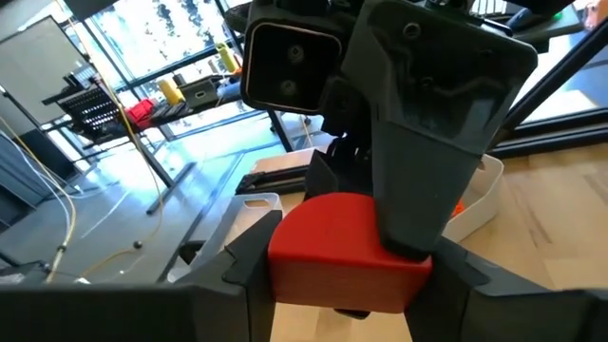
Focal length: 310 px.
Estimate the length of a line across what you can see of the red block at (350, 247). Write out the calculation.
Physical span ≈ 3.4 cm
Edge pixels: (346, 308), (355, 194)
Span in pixels = √((355 − 346)² + (308 − 194)²) = 114 px
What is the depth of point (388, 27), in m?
0.115
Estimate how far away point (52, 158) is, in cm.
413.4
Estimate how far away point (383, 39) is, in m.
0.116
